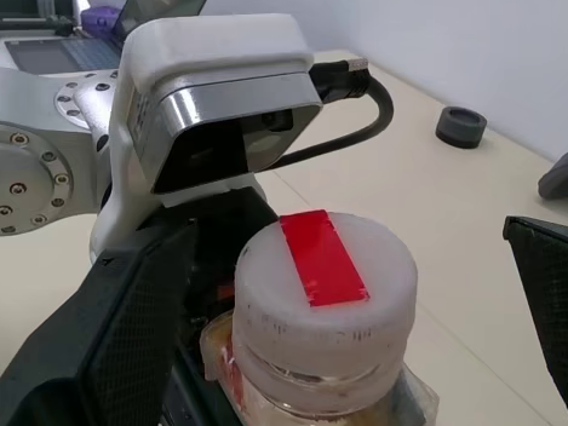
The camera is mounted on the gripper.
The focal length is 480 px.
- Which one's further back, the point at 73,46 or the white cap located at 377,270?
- The point at 73,46
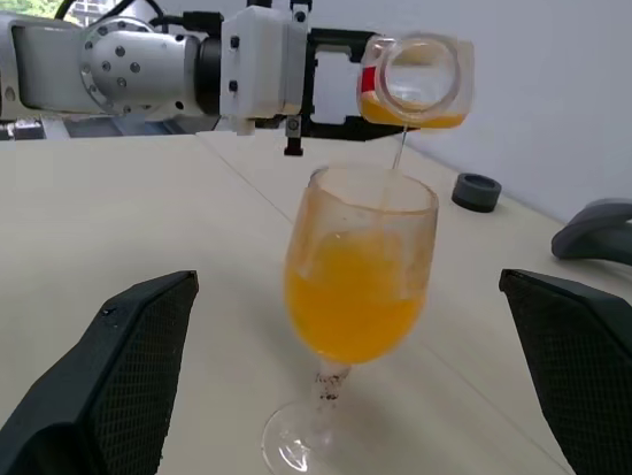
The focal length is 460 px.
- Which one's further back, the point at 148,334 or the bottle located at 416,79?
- The bottle located at 416,79
